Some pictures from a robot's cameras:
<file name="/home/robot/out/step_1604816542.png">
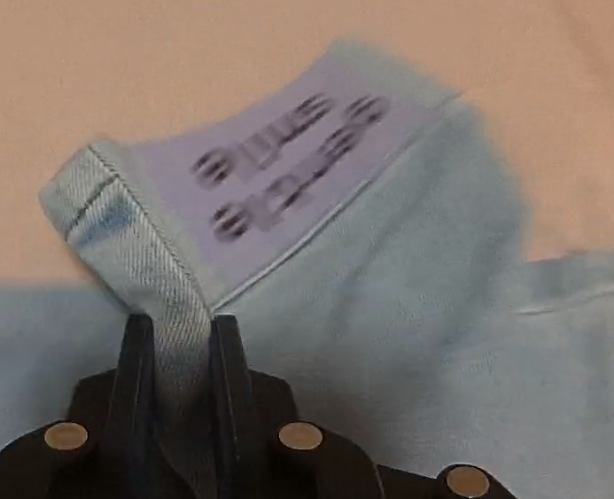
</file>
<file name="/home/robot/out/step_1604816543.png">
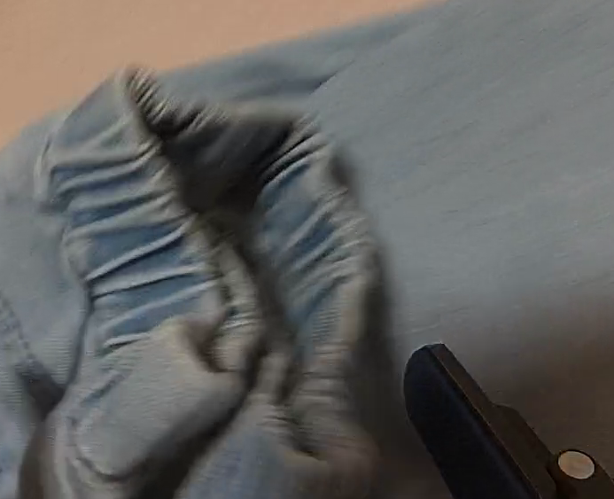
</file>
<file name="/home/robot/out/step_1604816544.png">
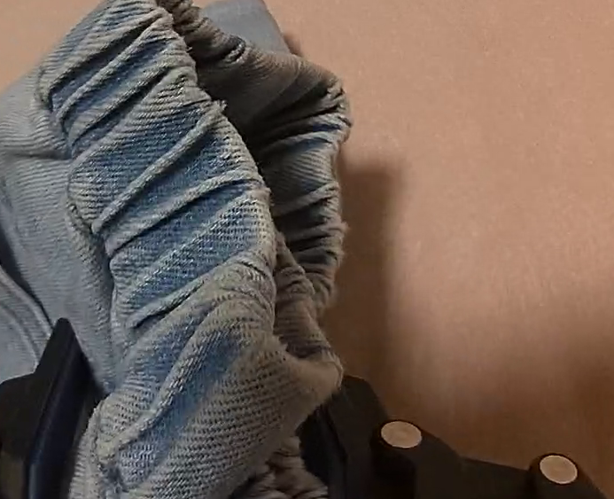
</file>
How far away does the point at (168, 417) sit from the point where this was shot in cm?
around 7.2 cm

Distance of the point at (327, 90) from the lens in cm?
around 11.2 cm

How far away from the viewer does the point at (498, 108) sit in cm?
around 14.4 cm

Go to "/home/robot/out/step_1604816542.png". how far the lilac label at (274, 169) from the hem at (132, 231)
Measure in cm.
around 4.7 cm

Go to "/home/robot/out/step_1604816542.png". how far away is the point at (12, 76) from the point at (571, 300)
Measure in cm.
around 22.1 cm

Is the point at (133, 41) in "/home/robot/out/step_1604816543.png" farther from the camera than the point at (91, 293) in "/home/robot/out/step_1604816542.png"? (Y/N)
Y

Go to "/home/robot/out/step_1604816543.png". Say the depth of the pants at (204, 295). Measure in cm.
around 12.4 cm

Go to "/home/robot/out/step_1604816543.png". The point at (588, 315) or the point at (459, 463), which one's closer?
the point at (459, 463)

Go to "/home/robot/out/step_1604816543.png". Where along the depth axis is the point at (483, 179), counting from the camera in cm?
around 14.3 cm

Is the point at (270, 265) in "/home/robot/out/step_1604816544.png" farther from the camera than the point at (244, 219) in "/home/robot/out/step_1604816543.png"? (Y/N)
N

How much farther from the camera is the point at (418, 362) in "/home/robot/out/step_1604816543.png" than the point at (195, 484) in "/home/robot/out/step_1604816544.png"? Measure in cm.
3.7 cm

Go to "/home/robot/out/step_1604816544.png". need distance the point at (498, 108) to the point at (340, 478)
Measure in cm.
around 10.8 cm

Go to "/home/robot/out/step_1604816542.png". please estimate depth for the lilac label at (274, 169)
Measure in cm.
around 16.6 cm

